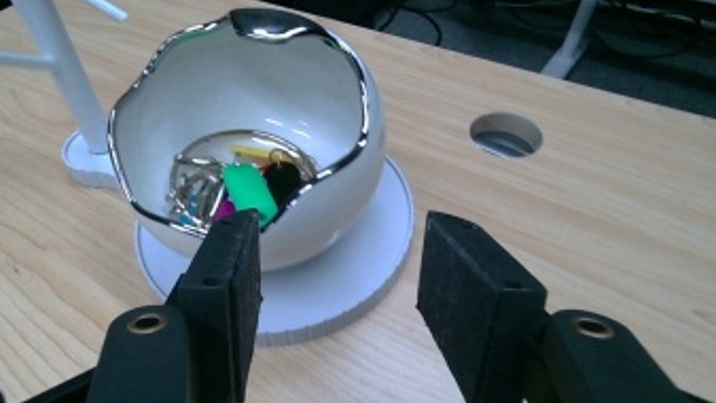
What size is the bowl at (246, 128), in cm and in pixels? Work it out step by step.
Real size ≈ 12.4 cm
Edge pixels: (170, 246), (334, 35)
Apparent size = √((334 - 170)² + (246 - 35)²) = 267 px
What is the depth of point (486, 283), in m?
0.07
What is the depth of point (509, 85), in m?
0.36
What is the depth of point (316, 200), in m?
0.19
